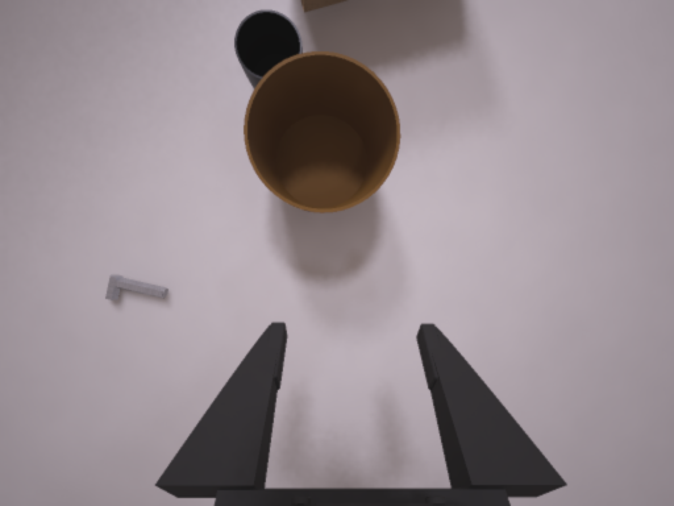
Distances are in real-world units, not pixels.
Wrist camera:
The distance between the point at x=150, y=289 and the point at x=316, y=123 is 7.5 in.
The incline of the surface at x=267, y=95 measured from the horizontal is 87°.
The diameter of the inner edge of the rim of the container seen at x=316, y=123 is 3.5 in.
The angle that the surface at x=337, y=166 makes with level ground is 0°.
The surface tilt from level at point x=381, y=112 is 86°.
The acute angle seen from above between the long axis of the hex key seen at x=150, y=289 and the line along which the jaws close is 14°.
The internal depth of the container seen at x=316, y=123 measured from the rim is 2.7 in.
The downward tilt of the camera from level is 84°.
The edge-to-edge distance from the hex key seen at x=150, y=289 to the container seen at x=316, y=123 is 4.9 in.
